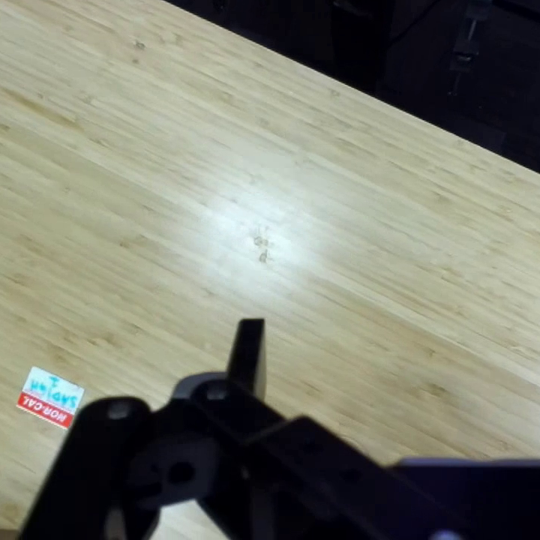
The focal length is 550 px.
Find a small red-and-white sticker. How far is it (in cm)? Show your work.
Position in the image: (50, 396)
Edges: (40, 417), (59, 377)
Apparent size = sqrt((59 - 40)^2 + (417 - 377)^2) = 44 px
Real size: about 3.8 cm
Distance = focal length * real size / apparent size = 550 * 3.8 / 44 = 47.5 cm
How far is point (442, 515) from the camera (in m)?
0.07
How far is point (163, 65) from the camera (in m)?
0.47
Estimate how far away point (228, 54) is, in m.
0.47
